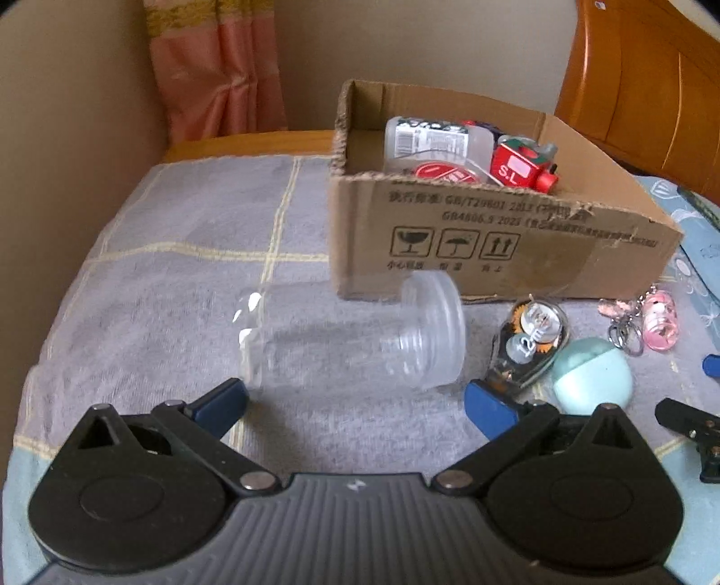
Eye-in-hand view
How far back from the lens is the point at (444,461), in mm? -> 134 millimeters.
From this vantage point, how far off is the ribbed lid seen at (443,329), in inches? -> 5.1 inches.
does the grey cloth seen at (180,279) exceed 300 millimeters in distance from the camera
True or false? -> False.
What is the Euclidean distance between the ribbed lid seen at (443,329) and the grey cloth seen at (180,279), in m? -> 0.158 meters.
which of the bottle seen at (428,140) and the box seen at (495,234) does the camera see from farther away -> The bottle.
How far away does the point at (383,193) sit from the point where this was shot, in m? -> 0.138 meters.
